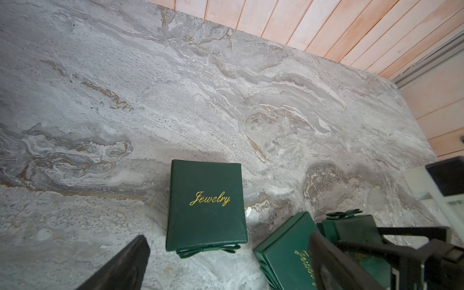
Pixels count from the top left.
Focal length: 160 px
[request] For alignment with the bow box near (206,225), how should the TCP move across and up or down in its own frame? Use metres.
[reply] left 0.021 metres; down 0.052 metres
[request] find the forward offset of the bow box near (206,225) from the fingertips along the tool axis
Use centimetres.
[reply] about 5.2 centimetres
